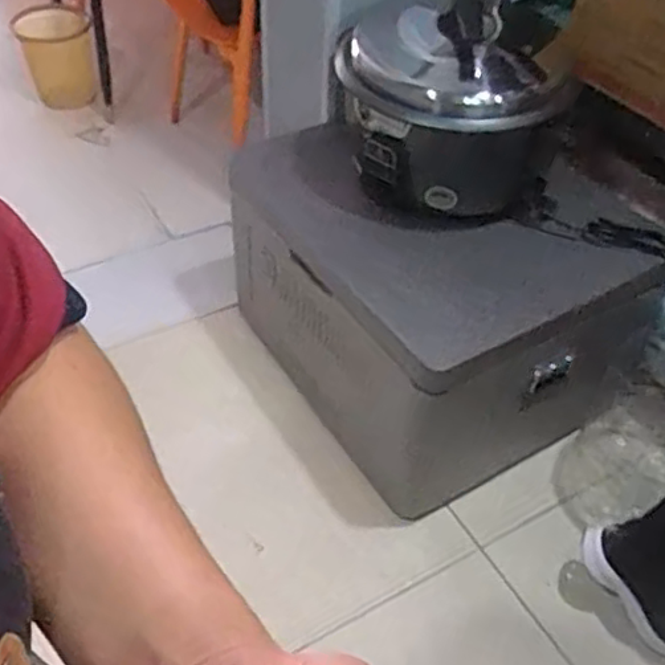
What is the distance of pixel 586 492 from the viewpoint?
150.0 centimetres

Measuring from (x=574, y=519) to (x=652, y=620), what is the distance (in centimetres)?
23.0

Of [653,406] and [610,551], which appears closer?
[610,551]

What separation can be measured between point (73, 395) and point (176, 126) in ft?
6.358

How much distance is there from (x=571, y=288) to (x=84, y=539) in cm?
116.3

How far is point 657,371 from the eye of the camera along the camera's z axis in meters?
1.477

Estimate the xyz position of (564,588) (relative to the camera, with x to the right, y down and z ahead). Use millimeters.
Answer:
(405, 446, 1365)

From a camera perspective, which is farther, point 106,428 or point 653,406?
point 653,406

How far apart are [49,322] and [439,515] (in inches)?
49.56

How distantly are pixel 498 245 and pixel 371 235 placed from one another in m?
0.224

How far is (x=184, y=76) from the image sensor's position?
2.093 meters

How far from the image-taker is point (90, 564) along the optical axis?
28.0cm

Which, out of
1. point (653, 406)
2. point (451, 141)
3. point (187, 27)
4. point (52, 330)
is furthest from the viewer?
point (187, 27)

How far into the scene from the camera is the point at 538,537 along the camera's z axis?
1.440m

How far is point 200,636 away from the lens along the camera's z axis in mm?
266

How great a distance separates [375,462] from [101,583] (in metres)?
1.270

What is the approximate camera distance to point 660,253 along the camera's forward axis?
1.394 m

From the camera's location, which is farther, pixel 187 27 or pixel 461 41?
pixel 187 27

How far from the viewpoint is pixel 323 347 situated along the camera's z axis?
4.511ft

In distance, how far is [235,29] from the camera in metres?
1.829

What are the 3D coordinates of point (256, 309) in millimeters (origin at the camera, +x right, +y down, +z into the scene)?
(-155, -47, 1585)

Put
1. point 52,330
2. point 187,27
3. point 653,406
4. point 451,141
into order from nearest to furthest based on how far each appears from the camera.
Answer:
point 52,330 < point 451,141 < point 653,406 < point 187,27

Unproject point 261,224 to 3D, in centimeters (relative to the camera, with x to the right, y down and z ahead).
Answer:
(-14.1, -21.6, 154.8)
